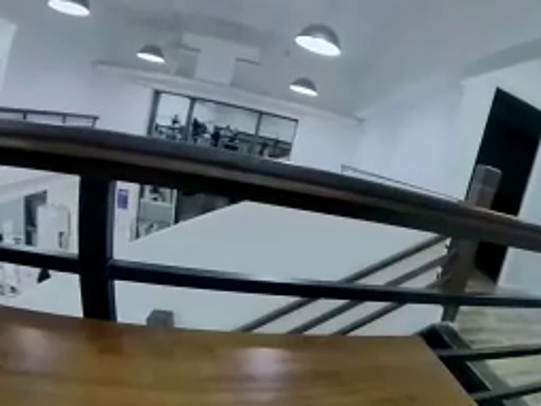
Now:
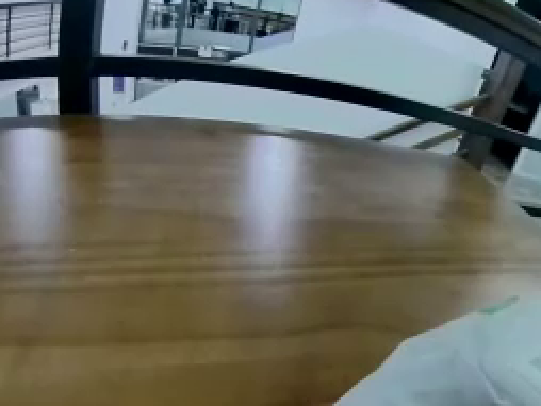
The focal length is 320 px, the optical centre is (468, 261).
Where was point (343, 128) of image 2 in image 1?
[332, 267]
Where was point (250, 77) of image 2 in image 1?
[244, 285]
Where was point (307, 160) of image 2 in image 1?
[288, 375]
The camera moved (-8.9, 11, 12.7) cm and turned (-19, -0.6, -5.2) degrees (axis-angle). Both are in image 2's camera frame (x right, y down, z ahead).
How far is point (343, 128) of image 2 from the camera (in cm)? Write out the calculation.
Same point in image 1: (332, 267)
Lens distortion: too large to triangulate
Depth ≈ 183.1 cm
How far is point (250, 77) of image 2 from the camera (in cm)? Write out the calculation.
Same point in image 1: (244, 285)
Lens distortion: too large to triangulate
Depth ≈ 38.7 cm
